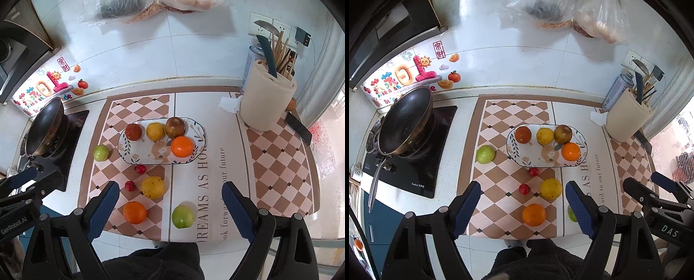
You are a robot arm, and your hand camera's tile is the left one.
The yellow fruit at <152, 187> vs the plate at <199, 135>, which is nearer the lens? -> The yellow fruit.
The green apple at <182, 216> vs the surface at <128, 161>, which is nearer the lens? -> The green apple at <182, 216>.
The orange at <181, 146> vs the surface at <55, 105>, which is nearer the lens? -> The orange at <181, 146>.
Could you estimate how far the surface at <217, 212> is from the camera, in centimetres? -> 32 cm.
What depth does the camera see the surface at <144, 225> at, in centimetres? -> 33 cm.
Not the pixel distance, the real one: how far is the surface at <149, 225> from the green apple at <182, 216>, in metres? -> 0.11 m.
